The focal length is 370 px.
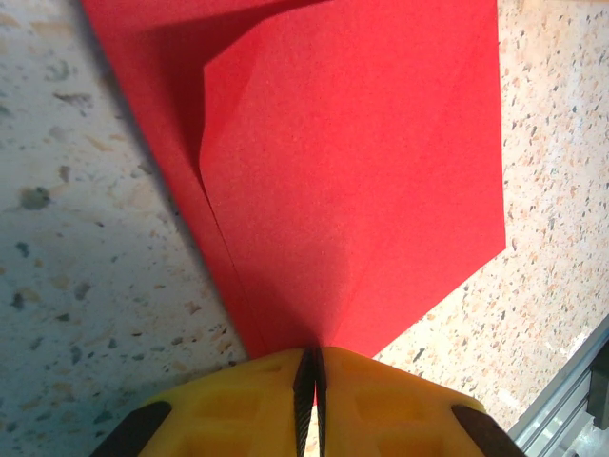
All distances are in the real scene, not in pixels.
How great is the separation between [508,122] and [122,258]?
0.112 metres

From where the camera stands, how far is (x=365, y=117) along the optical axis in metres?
0.080

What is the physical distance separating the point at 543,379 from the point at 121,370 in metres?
0.207

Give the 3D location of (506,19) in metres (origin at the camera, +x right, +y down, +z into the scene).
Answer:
(0.054, -0.056, 0.099)

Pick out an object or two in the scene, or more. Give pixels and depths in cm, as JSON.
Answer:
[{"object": "rail", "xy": [571, 400], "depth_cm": 22.6}, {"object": "paper", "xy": [352, 171], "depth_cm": 8.2}]

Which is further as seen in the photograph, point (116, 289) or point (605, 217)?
point (605, 217)

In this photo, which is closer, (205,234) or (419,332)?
(205,234)

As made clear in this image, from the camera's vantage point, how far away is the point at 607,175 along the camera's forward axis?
16.4 cm

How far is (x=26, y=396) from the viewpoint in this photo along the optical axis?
6.0cm

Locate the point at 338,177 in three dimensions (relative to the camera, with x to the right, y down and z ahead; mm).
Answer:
(7, -11, 81)

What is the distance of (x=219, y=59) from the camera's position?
6.0cm

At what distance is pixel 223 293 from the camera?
7.3cm

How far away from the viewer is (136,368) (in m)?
0.069

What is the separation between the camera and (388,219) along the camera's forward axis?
0.093 m

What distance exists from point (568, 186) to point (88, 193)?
0.541 feet

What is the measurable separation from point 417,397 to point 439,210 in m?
0.055

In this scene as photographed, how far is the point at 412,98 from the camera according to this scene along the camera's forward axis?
0.086 m

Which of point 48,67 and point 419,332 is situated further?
point 419,332
